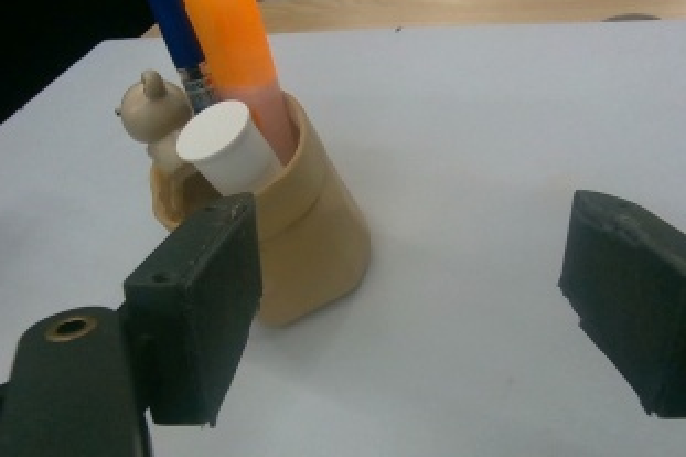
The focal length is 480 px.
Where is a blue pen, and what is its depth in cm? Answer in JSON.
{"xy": [164, 12], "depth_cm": 16.9}
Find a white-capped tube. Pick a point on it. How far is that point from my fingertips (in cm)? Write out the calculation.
Where the fingertips would meet: at (416, 255), depth ≈ 11.2 cm
White-capped tube: at (221, 146), depth ≈ 14.7 cm
Forward = object depth - fingertip depth = 14.7 - 11.2 = 3.5 cm
Right of the fingertips ≈ -5.7 cm
Down from the fingertips ≈ -3.1 cm
Total distance = √(forward² + right² + down²) = √(3.5² + (-5.7)² + (-3.1)²) = 7.4 cm
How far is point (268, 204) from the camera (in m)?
0.162
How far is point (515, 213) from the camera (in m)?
0.219
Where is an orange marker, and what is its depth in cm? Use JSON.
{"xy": [232, 56], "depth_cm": 17.5}
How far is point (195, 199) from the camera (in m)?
0.200
